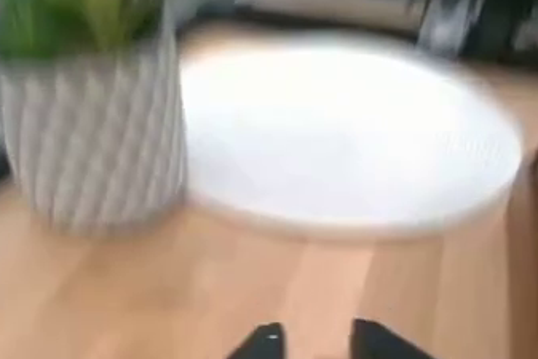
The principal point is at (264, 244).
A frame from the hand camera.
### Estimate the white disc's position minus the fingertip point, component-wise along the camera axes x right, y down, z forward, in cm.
(7.0, -11.6, 37.7)

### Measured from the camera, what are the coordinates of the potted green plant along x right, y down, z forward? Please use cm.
(-10.6, -10.0, 29.8)

